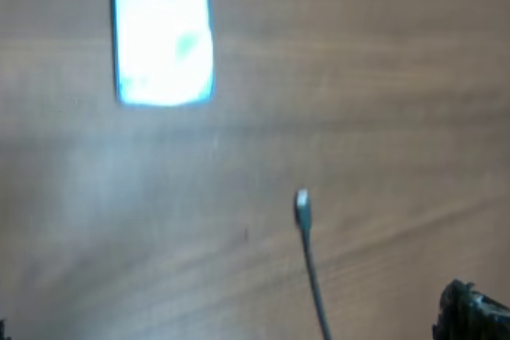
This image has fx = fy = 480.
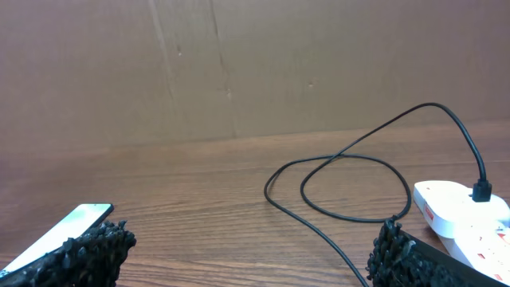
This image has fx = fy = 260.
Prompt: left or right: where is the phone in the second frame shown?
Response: left

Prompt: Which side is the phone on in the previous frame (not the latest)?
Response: left

